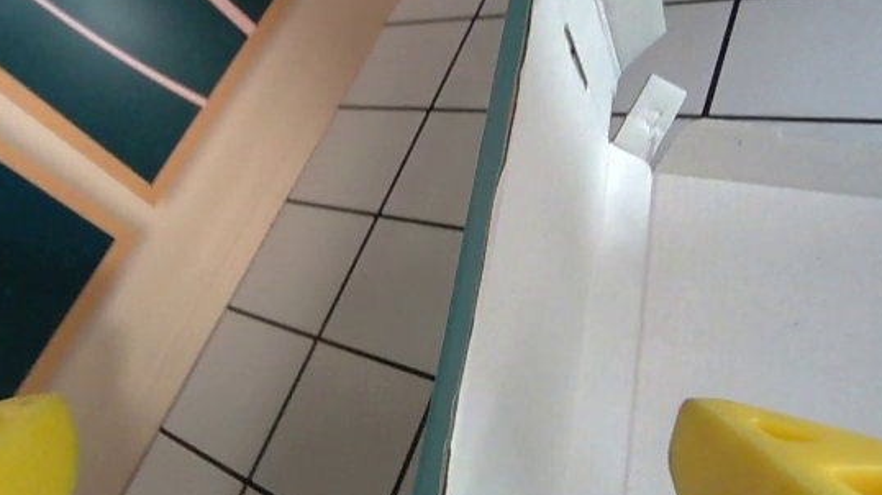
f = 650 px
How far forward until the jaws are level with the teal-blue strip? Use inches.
3.9 in.
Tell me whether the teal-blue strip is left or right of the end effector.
Right.
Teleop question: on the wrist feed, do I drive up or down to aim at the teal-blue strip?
Up.
